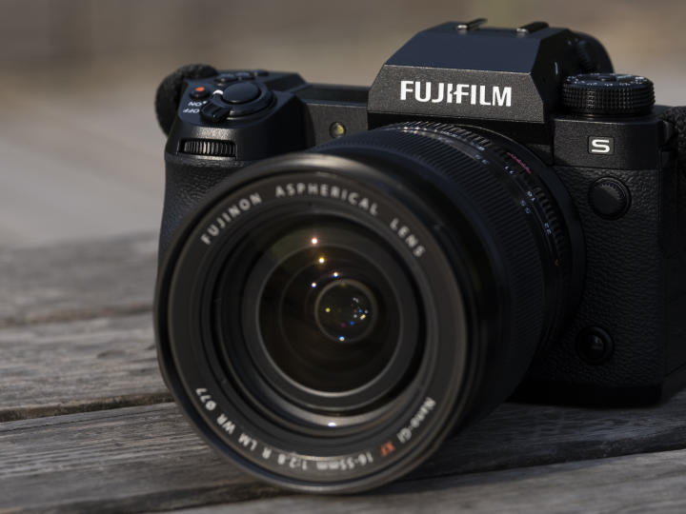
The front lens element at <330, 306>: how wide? It measures about 1.7 inches.
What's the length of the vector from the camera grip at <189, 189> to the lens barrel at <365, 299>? Approximately 3.6 inches.
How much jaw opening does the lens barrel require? Something like 3.2 inches.
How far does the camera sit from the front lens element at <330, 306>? The camera is 22.2 inches from the front lens element at <330, 306>.
